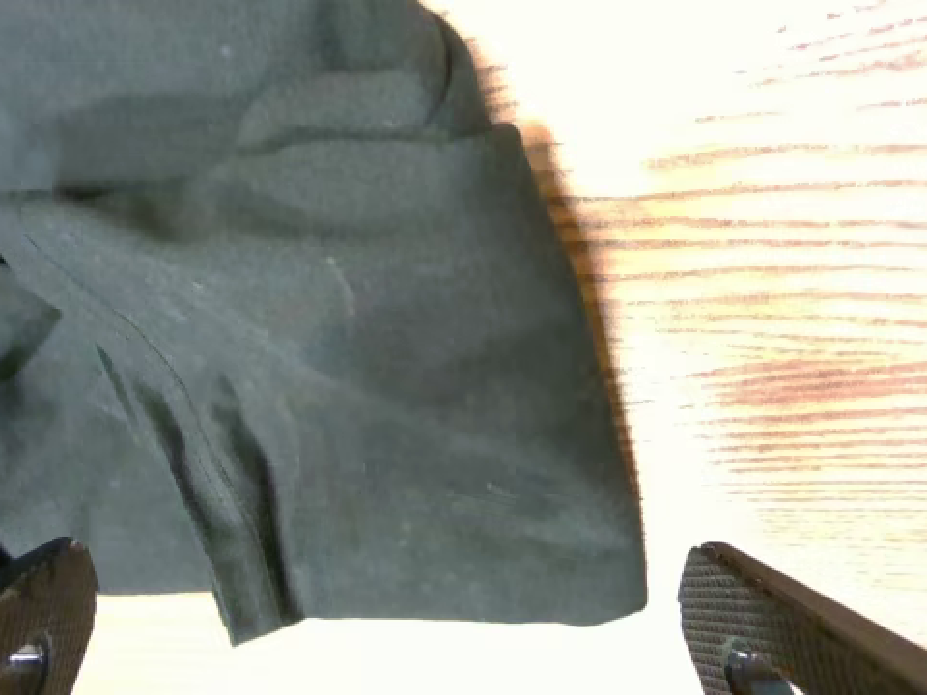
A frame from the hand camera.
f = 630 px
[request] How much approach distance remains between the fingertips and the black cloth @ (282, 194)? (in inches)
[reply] About 4.6 inches.
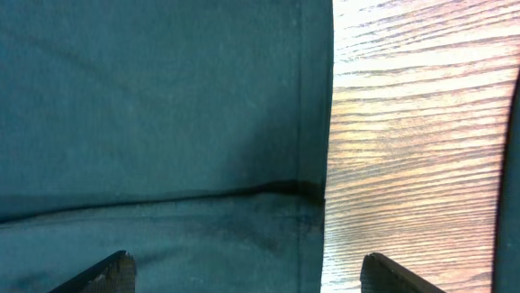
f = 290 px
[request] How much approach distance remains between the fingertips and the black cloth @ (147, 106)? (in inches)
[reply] About 5.0 inches.
